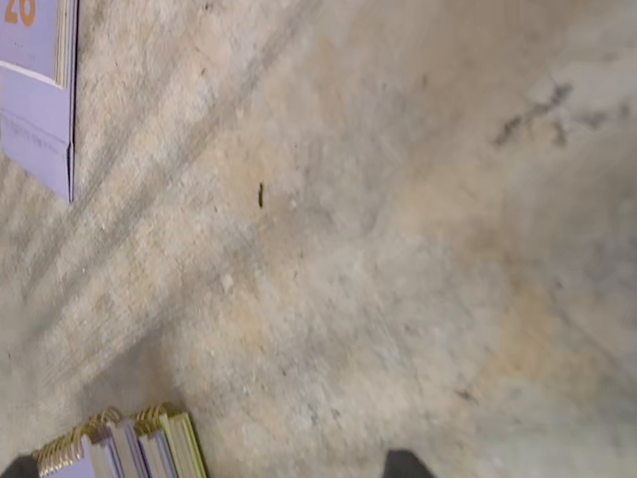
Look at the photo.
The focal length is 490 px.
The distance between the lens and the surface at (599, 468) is 13.6cm.
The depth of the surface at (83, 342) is 32.2cm.
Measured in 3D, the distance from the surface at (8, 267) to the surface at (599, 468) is 46.4cm.
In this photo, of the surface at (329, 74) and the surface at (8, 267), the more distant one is the surface at (8, 267).
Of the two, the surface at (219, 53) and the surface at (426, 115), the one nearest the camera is the surface at (426, 115).
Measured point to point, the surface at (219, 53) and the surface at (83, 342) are 22.3cm apart.
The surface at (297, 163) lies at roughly 18.2cm from the camera.
